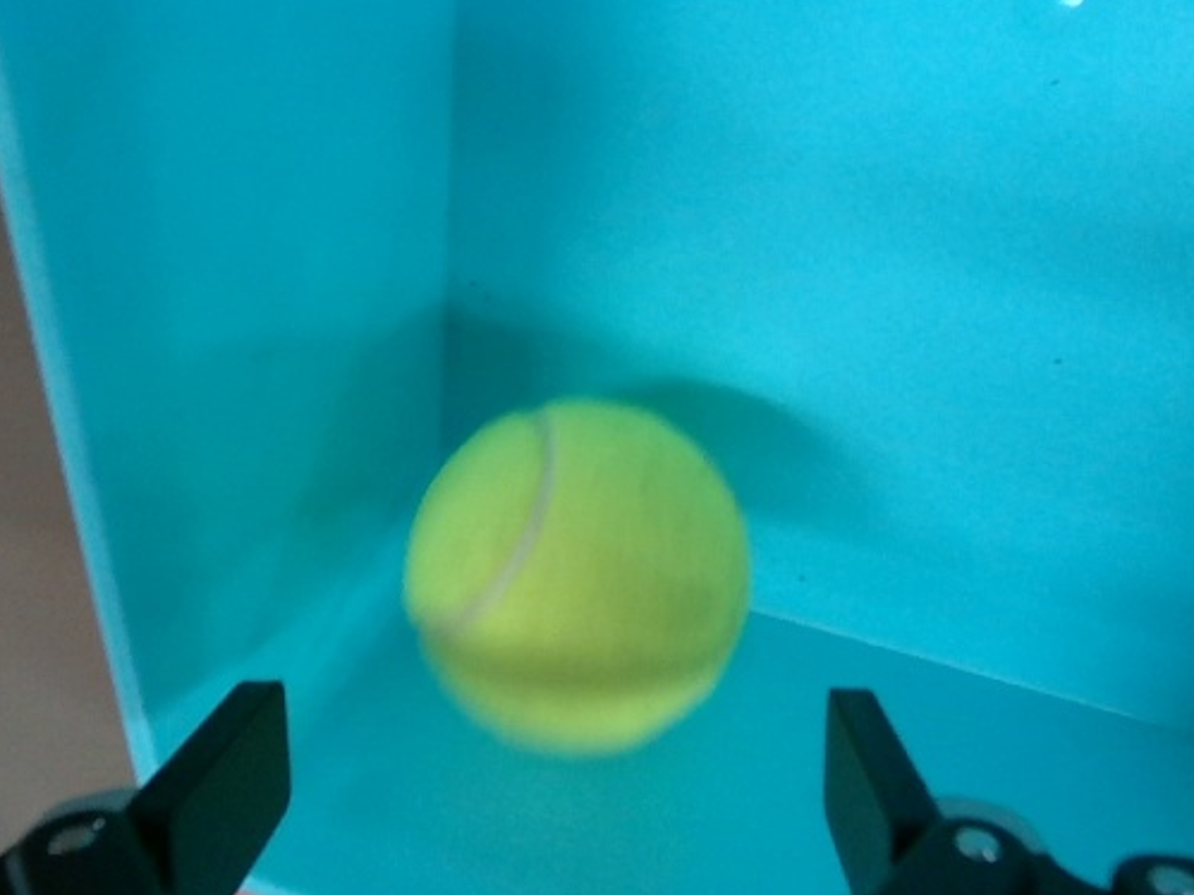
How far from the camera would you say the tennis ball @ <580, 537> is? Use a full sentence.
Looking through the camera, the tennis ball @ <580, 537> is about 167 millimeters away.

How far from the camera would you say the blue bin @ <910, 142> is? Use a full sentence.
Looking through the camera, the blue bin @ <910, 142> is about 169 millimeters away.

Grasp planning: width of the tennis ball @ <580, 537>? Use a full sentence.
To fit around the tennis ball @ <580, 537>, the fingers should spread 65 millimeters.

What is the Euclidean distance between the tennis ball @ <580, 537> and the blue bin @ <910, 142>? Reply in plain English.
Straight-line distance, the tennis ball @ <580, 537> to the blue bin @ <910, 142>: 94 millimeters.

